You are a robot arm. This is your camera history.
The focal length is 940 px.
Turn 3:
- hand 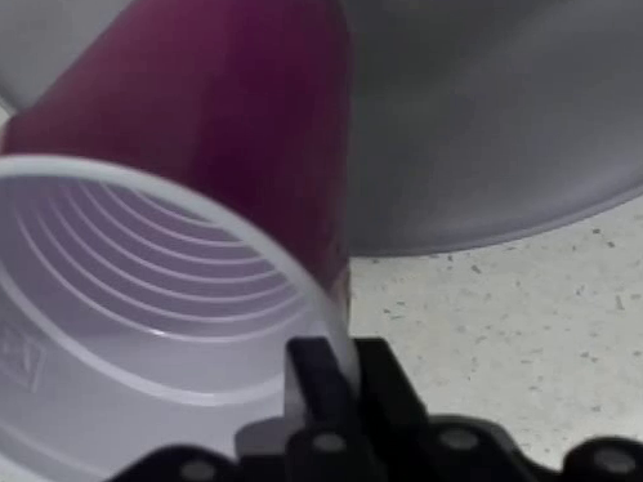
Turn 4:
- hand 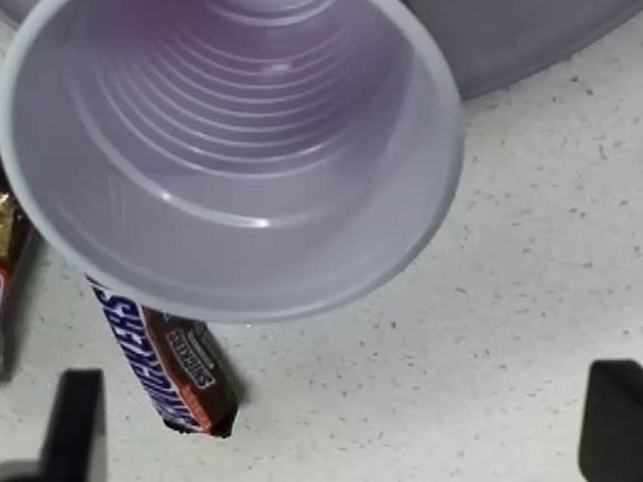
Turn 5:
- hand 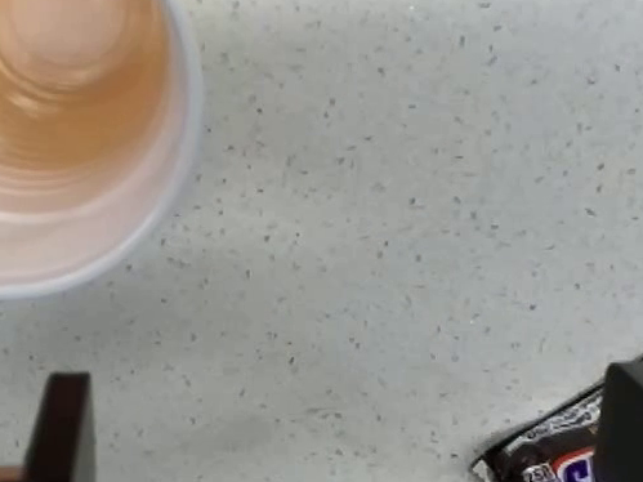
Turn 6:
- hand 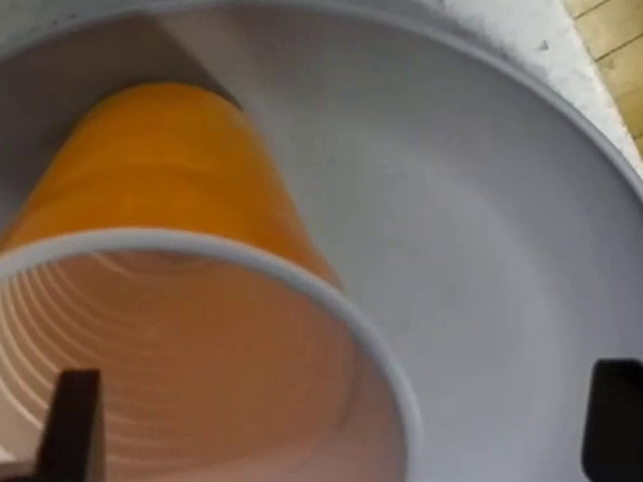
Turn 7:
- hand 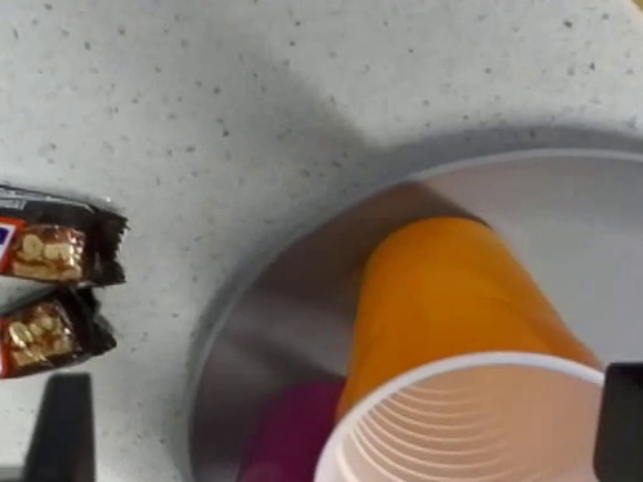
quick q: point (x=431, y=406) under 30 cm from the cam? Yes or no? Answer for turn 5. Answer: No.
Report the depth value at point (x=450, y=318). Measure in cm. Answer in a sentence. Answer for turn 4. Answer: The depth of point (x=450, y=318) is 37.5 cm.
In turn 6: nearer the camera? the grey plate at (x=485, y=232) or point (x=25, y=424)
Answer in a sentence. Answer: Comparing the grey plate at (x=485, y=232) and point (x=25, y=424), the smaller distance from the camera belongs to point (x=25, y=424).
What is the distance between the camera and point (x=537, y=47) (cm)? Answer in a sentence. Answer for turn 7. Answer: Looking through the camera, point (x=537, y=47) is about 32.4 cm away.
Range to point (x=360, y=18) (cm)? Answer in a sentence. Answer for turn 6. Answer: Point (x=360, y=18) has a depth from the camera of 22.8 cm.
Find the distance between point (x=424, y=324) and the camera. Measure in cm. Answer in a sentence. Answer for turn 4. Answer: The estimated depth of point (x=424, y=324) from the camera is 37.7 cm.
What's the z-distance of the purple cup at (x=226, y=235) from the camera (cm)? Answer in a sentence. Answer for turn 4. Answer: The camera is separated from the purple cup at (x=226, y=235) by 22.8 cm.
